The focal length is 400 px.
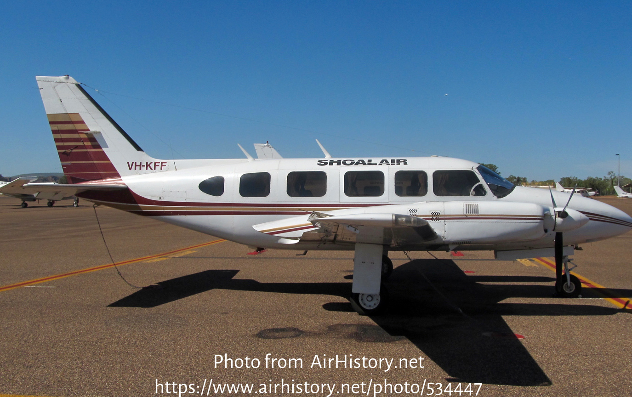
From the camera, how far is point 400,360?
15.7 feet

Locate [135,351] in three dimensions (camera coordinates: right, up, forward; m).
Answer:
(-2.27, -1.93, 5.04)

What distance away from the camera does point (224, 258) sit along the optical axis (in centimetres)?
1202

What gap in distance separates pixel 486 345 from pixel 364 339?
1.59 metres

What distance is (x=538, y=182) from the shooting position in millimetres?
24496

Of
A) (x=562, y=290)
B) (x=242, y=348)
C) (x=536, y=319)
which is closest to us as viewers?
(x=242, y=348)

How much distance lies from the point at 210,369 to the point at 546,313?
534cm

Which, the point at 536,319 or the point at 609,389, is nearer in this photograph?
the point at 609,389

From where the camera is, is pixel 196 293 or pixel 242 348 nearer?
pixel 242 348

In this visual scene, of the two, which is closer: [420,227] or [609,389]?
[609,389]

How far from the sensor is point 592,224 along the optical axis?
699cm

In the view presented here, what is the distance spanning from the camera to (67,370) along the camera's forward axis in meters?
4.52

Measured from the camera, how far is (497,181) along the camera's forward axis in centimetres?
742

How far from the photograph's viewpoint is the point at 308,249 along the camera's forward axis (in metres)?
7.68

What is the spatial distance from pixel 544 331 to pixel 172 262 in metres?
9.35

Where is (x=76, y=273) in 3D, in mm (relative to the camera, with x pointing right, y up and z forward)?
(-5856, -1838, 9754)

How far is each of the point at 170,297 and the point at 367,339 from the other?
4097 millimetres

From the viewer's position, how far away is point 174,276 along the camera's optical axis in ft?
31.3

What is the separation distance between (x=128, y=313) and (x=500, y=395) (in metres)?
5.64

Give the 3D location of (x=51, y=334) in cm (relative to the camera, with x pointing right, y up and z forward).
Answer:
(-373, -192, 564)

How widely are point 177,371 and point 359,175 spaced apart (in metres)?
4.59

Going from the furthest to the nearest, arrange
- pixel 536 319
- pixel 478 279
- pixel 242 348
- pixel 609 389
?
pixel 478 279, pixel 536 319, pixel 242 348, pixel 609 389

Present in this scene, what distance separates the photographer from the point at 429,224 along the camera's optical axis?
6216mm
